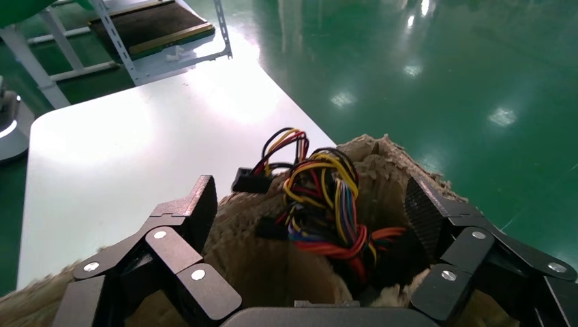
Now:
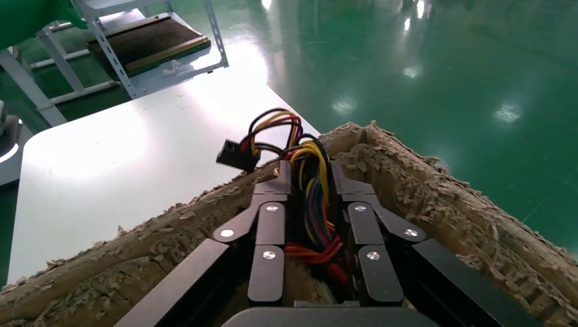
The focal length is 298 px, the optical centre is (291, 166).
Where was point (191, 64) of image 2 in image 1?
[194, 51]
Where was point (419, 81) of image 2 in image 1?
[418, 80]
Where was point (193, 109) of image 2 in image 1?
[200, 99]
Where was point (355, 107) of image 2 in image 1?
[354, 103]
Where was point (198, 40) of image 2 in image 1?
[203, 27]
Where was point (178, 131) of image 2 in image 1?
[185, 121]
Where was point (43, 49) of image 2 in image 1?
[42, 24]
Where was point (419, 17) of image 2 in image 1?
[423, 16]
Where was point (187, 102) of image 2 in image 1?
[192, 91]
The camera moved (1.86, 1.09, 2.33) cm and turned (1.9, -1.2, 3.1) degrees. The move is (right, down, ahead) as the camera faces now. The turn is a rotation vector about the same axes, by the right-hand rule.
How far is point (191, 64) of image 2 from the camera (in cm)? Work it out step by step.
In image 1: (194, 51)
Lens distortion: small
Without the rotation = (194, 51) rotated by (-1.9, 1.2, -3.1) degrees = (196, 68)
Disparity in x = 196 - 191 = 5 px, too small to triangulate
Estimated depth ~ 151.9 cm
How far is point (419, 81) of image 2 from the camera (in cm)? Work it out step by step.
In image 1: (418, 80)
Lens distortion: small
Without the rotation = (418, 80) rotated by (-1.9, 1.2, -3.1) degrees = (420, 83)
Disparity in y = 83 - 81 = 2 px, too small to triangulate
Estimated depth ~ 198.8 cm
